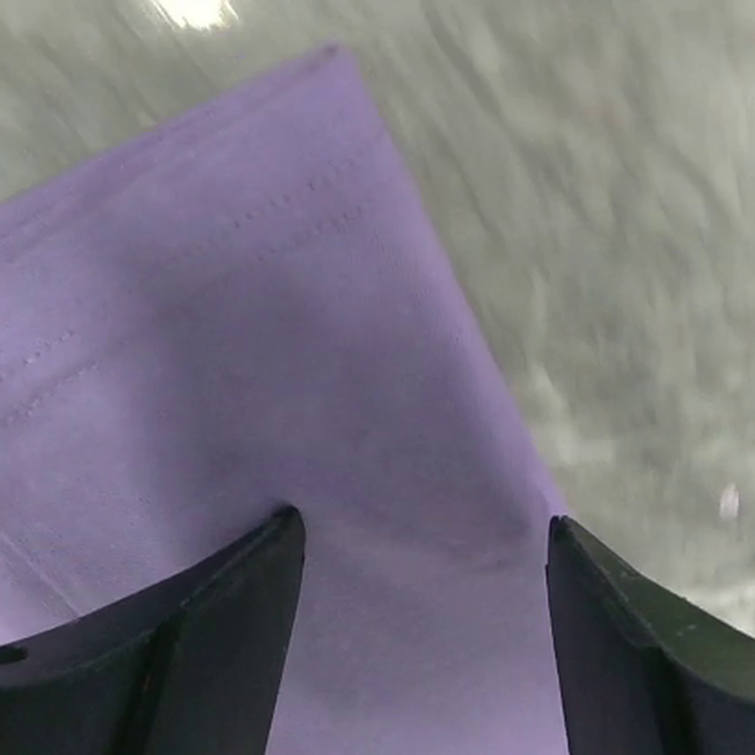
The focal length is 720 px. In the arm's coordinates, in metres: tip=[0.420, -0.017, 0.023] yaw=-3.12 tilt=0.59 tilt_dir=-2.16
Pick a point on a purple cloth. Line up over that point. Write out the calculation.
Purple cloth: pixel (213, 328)
Spot straight below the gripper: (407, 511)
Error right in the image ≈ -0.035 m
Error up in the image ≈ 0.043 m
Image right, in the arm's axes = (cos(yaw), sin(yaw)) = (cos(-3.12), sin(-3.12)) = (-1.000, -0.022)
Image up, in the arm's axes = (-sin(yaw), cos(yaw)) = (0.022, -1.000)
Move = error right × image right + error up × image up = -0.035 × (-1.000, -0.022) + 0.043 × (0.022, -1.000) = (0.036, -0.042) m
Goal = tip + move = (0.420, -0.017) + (0.036, -0.042) = (0.456, -0.059) m
Distance to move = √(0.036² + (-0.042)²) = 0.055 m
Lined up to begin with (within 0.02 m)? 0.055 ≥ 0.02, so no
